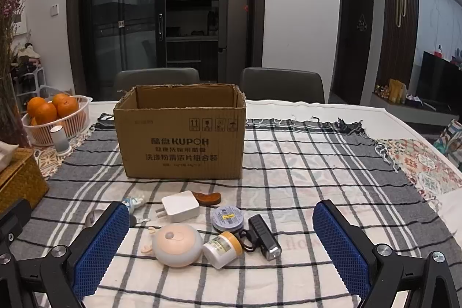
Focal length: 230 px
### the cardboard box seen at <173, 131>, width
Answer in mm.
223 mm

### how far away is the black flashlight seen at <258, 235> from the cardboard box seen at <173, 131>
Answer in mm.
213 mm

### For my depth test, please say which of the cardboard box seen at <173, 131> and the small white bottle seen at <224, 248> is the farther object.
the cardboard box

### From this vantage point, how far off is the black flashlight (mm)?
292 mm

